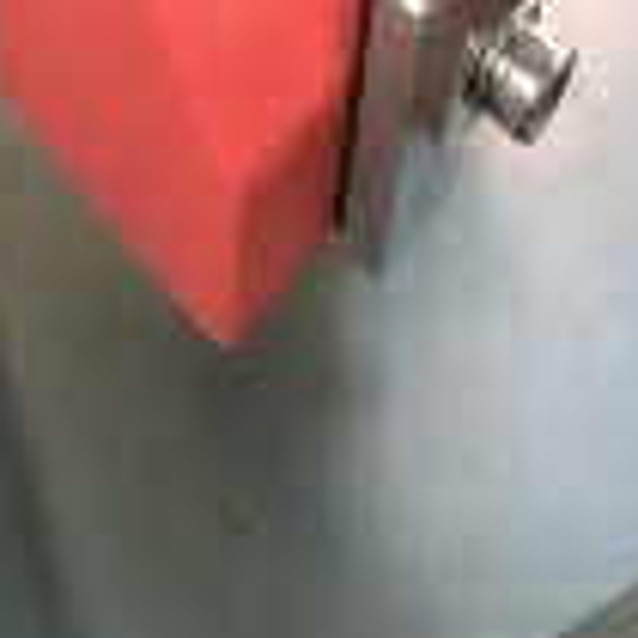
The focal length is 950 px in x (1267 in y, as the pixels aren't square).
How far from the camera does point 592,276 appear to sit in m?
0.178

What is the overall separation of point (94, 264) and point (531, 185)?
0.273 feet

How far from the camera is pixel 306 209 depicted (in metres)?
0.133

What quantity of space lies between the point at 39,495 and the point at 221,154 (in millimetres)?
61

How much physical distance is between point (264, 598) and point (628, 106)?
0.105m

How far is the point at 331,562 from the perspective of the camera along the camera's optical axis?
153 millimetres

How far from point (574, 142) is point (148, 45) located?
0.103 metres

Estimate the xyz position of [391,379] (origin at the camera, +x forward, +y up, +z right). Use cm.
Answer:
(16.7, -0.8, 1.2)

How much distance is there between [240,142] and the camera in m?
0.117

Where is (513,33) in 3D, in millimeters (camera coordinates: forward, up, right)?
(120, 27, 24)

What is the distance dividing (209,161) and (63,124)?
0.033 metres

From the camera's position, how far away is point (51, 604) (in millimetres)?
146

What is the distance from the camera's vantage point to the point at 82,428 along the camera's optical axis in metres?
0.157

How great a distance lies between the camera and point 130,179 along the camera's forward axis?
0.435 feet

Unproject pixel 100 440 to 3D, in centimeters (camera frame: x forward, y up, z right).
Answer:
(15.7, -1.5, -3.7)

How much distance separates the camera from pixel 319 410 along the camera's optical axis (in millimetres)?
163

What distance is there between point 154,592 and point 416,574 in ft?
0.134

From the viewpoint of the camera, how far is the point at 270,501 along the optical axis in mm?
156
